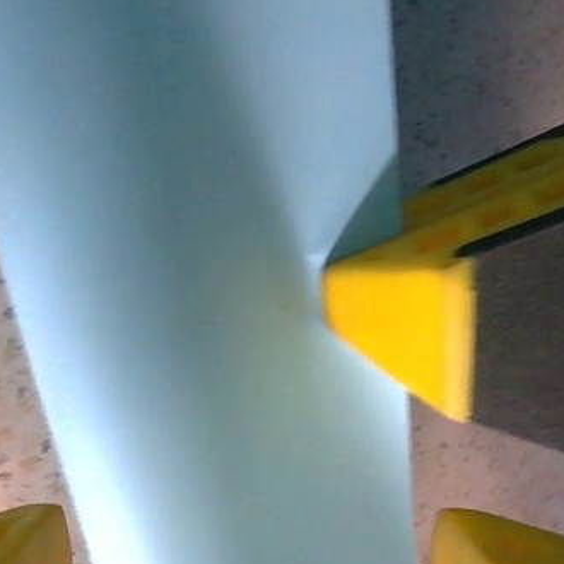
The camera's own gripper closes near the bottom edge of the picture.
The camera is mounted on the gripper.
Work out how far the gripper fingertips are from the light-blue paper near column 164, row 62.
Options: 8.9 cm | 4.4 cm | 17.7 cm
8.9 cm
